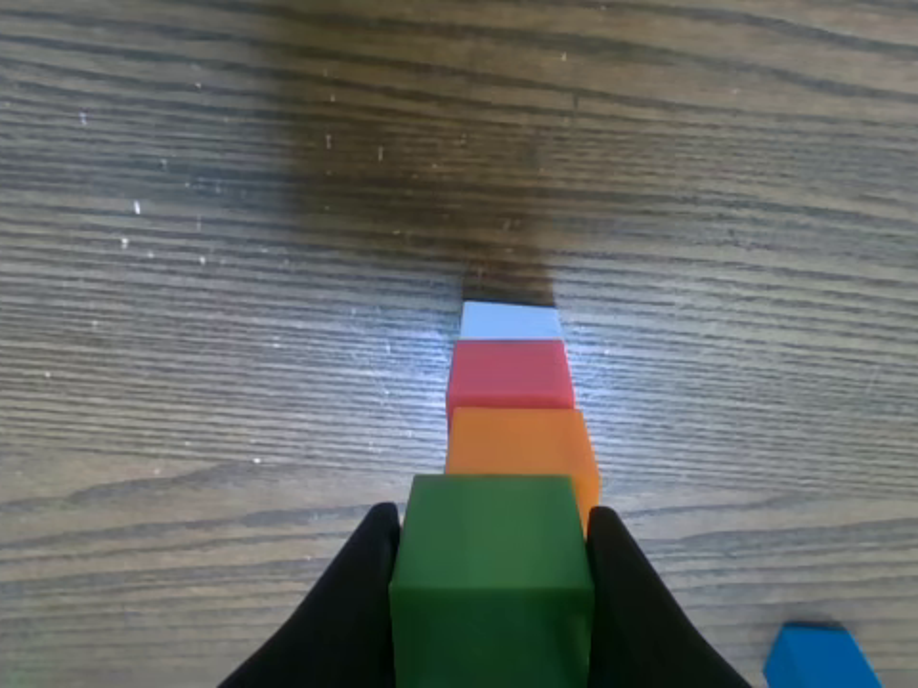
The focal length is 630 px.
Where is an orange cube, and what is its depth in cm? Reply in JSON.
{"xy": [505, 440], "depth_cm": 11.8}
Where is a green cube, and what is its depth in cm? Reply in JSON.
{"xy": [494, 583], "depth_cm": 8.1}
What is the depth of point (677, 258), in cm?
16.6
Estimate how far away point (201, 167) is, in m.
0.157
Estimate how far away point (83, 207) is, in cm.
16.1
